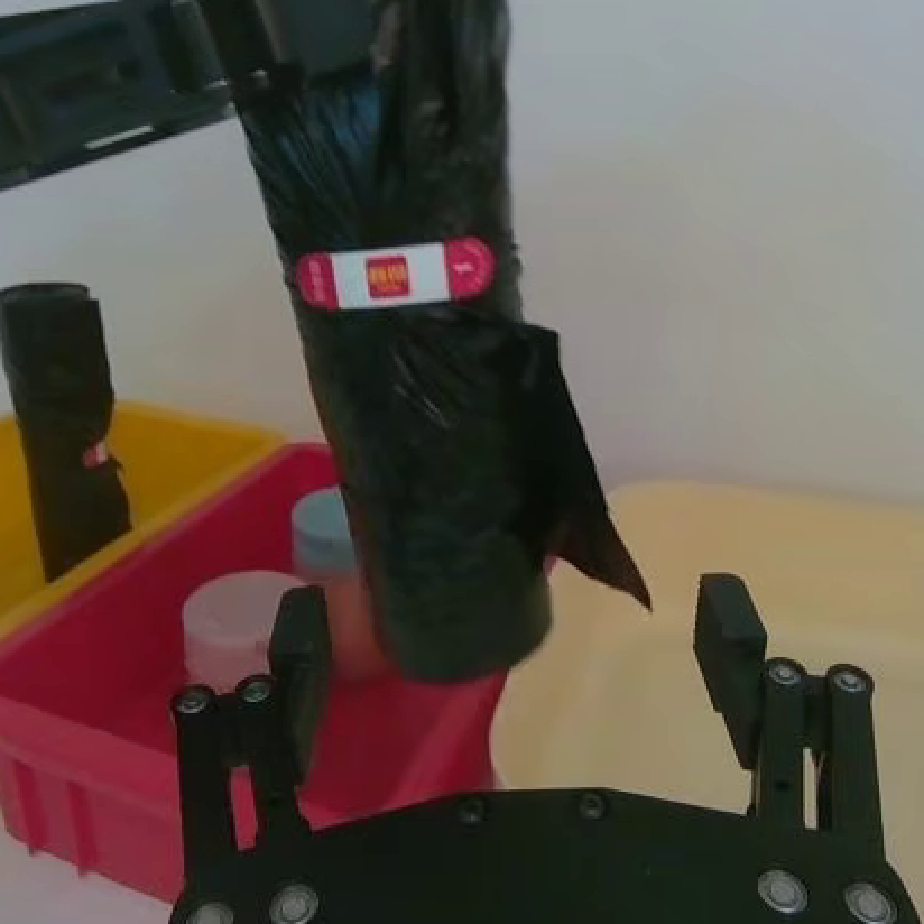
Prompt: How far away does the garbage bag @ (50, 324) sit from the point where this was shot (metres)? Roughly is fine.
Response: Close to 0.41m.

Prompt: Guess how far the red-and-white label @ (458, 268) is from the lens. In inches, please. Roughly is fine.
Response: 6in, roughly.

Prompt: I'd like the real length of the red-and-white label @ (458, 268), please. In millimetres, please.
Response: Looks like 36mm.

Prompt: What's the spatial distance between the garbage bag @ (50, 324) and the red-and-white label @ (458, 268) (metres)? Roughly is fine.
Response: Around 0.32m, point to point.

